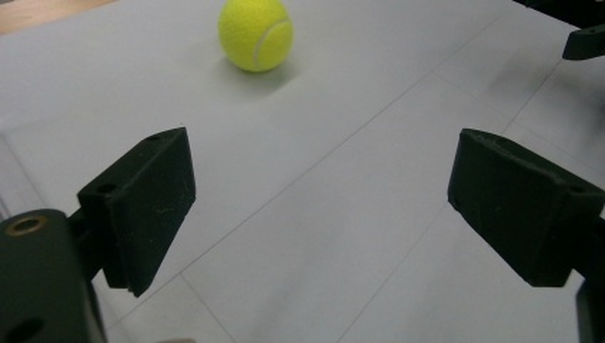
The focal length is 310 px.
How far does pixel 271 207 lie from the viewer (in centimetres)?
21.7

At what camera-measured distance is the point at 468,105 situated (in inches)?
12.12

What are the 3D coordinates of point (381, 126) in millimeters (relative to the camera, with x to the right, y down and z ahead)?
(71, -40, 277)

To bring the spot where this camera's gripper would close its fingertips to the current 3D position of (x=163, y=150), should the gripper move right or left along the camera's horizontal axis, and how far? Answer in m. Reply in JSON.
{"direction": "left", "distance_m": 0.042}

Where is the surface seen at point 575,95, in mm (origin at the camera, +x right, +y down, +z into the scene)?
(298, -84, 335)

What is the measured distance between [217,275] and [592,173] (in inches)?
12.85

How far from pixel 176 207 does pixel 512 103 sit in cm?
35.0

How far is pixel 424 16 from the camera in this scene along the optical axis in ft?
1.299

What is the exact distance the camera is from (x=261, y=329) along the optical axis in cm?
17.3

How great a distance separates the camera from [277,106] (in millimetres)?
275

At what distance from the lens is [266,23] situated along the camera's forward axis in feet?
0.819

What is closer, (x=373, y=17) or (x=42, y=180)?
(x=42, y=180)

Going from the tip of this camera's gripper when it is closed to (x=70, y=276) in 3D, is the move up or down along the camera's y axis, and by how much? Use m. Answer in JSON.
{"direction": "down", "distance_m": 0.022}

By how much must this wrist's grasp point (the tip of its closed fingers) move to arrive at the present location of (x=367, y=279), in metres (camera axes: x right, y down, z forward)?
(0.036, 0.073, 0.089)

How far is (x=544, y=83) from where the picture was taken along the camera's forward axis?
0.341m

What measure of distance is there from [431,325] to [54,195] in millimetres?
254

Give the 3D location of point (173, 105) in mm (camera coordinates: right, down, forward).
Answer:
(-109, -56, 261)

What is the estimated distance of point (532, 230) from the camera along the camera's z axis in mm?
70

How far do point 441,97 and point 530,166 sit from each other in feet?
0.868

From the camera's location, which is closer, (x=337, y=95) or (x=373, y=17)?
(x=337, y=95)

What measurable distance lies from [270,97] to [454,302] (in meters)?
0.212

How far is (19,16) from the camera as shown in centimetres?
34.4

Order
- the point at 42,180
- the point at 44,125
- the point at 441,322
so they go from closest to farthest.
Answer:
the point at 441,322
the point at 42,180
the point at 44,125

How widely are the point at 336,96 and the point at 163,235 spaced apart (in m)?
0.238

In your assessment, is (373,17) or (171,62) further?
(373,17)

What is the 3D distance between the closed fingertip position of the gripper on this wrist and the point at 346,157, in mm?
147

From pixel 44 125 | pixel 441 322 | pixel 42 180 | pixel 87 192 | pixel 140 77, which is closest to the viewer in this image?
pixel 87 192
